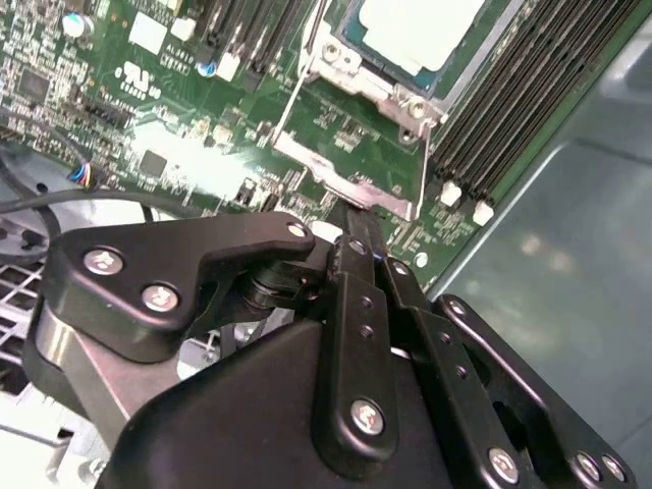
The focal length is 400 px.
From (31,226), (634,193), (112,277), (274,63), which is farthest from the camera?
(31,226)

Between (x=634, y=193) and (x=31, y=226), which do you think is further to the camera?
(x=31, y=226)

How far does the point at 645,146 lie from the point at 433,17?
0.321 ft

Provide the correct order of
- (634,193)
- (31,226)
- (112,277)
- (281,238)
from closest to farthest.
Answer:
(112,277), (281,238), (634,193), (31,226)

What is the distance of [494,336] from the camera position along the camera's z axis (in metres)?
0.114

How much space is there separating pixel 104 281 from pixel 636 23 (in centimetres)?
23.6

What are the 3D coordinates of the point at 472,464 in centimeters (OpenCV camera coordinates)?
(2.4, 3.6, 6.5)

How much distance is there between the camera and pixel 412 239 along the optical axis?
22.3cm

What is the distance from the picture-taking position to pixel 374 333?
3.29 inches

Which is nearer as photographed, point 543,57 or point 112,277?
point 112,277

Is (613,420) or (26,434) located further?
(26,434)

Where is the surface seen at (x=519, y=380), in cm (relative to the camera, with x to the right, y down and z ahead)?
(4.9, 3.5, 10.0)

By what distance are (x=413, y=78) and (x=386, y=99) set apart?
1.4cm

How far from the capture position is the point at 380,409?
0.214ft

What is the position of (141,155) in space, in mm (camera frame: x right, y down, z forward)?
(-90, -43, 196)

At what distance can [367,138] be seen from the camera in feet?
0.649

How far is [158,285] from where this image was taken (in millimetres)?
71

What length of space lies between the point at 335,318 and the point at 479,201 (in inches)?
5.79

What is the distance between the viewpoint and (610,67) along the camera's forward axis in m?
0.188

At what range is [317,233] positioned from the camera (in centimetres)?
13.7

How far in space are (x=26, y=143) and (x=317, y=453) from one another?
20.8 cm

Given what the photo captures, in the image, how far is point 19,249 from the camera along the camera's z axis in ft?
0.733

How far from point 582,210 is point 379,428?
0.493ft
